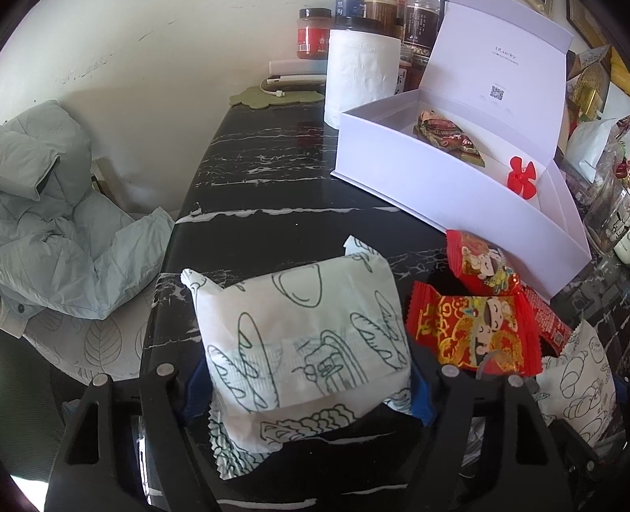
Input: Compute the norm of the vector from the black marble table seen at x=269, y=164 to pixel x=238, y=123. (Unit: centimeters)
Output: The distance separating the black marble table seen at x=269, y=164 and pixel x=238, y=123 is roughly 13.1 centimeters.
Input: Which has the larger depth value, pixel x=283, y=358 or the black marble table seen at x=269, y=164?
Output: Ranking pixel x=283, y=358 and the black marble table seen at x=269, y=164 by depth, the farther comes out as the black marble table seen at x=269, y=164.
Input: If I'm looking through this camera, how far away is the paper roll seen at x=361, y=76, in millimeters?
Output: Seen from the camera, the paper roll seen at x=361, y=76 lies at a depth of 214 millimeters.
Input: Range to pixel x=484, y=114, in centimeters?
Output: In this image, the depth of pixel x=484, y=114 is roughly 23.6 centimeters.
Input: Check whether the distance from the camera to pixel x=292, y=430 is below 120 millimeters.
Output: Yes.
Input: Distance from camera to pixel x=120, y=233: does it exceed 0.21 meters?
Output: Yes.
